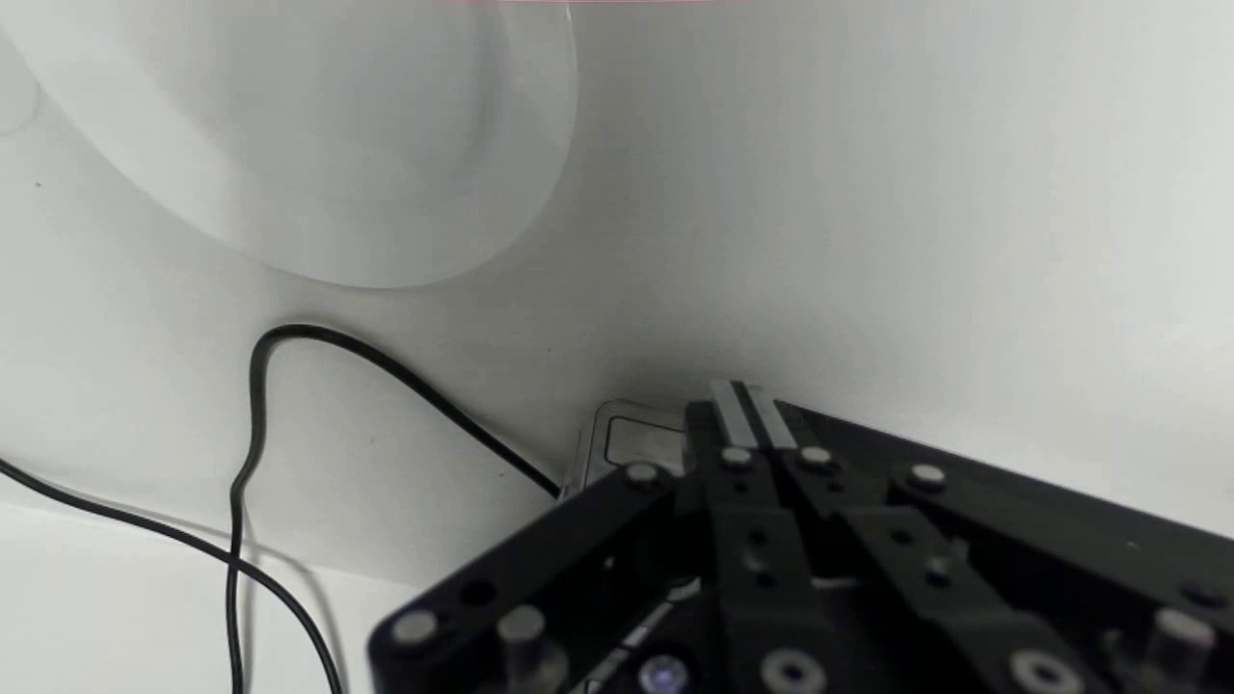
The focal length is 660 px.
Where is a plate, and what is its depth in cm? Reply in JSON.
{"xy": [386, 226], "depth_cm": 27.2}
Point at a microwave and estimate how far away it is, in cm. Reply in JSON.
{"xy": [643, 440], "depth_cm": 30.6}
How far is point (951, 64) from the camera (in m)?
0.208
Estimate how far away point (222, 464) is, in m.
0.434
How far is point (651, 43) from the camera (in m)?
0.213
